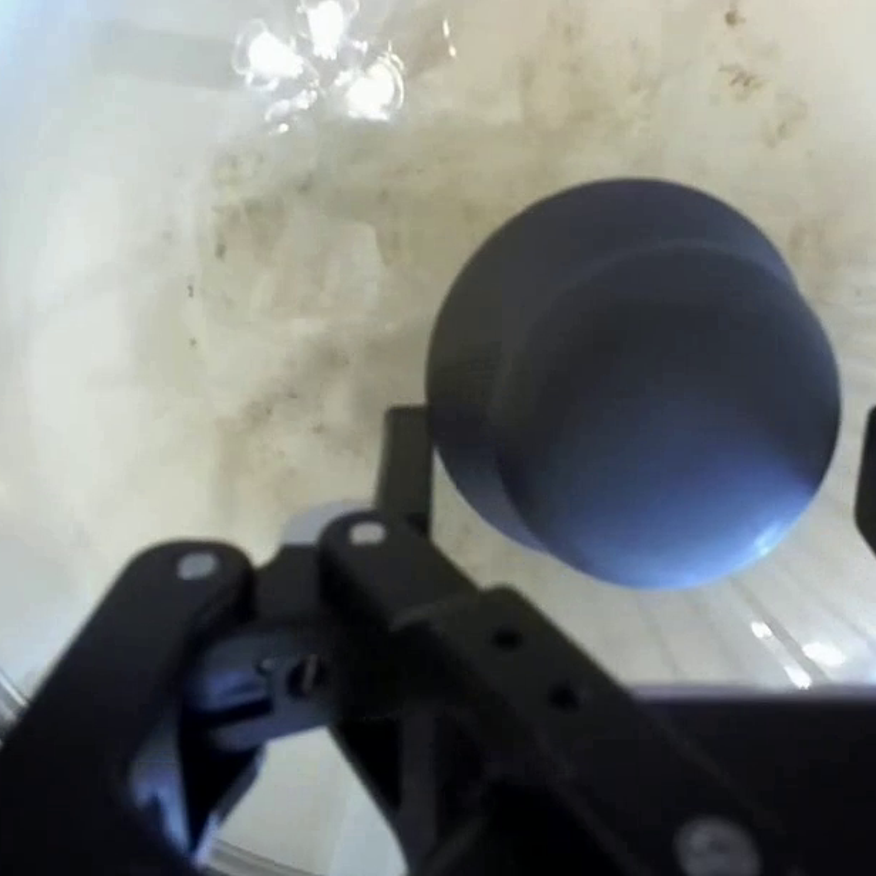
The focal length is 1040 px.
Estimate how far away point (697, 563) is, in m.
0.15
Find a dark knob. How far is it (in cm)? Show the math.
Pixel: (663, 413)
Opposite edges: (450, 291), (828, 470)
Size in the image = sqrt((828 - 450)**2 + (470 - 291)**2) = 418 px
Actual size ~ 6.4 cm
Distance from the camera = focal length * actual size / size in the image = 1040 * 6.4 / 418 = 15.9 cm
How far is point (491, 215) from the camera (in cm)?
25.7
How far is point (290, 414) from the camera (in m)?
0.26
